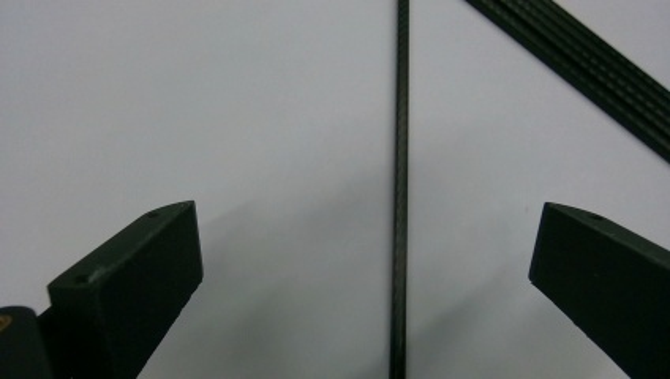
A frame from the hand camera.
Compute the depth of the point at (x=13, y=215) in camera coordinates.
13.3cm

Compare the depth of the point at (x=198, y=139) and the point at (x=174, y=333); which is closer to the camera?
the point at (x=174, y=333)

How much farther from the viewer is the point at (x=520, y=30) than the point at (x=214, y=231)?
3.5cm

depth from camera for the point at (x=506, y=348)
11.4cm

What is the depth value of the point at (x=504, y=196)?
13.5cm

Roughly how far is the point at (x=214, y=231) from the point at (x=174, y=333) in the actual scene?
3.7cm

